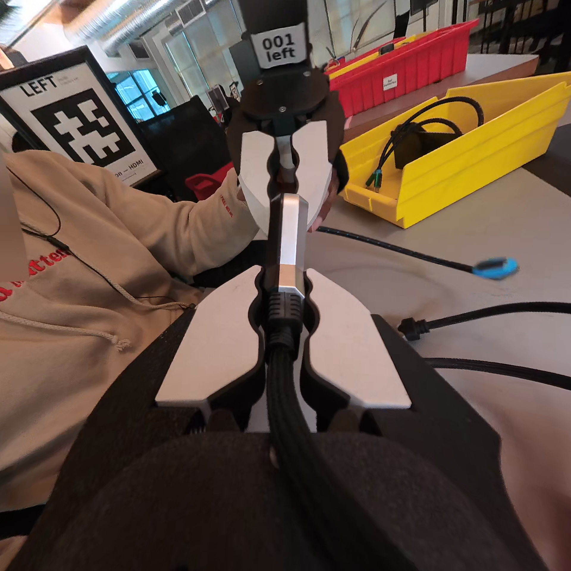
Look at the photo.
Tell me if the silver switch at (290,238) is farther away than the yellow bin at (463,173).
no
Is it more than 20 cm from the camera to the surface at (65,264)?
yes
Give me the range from the camera to the surface at (478,239). In cm, please.
31.1
Does the surface at (377,107) appear deeper in the image than the surface at (110,49)?
no
Work out how far the surface at (460,318) is from the camera's viewpoint. In cm, please.
22.0
Could you work out the distance between the yellow bin at (463,173) and the surface at (478,239)? In cm, please.
10.9
How far off is the surface at (296,241) from whoever took this picture? In cm, please.
11.6
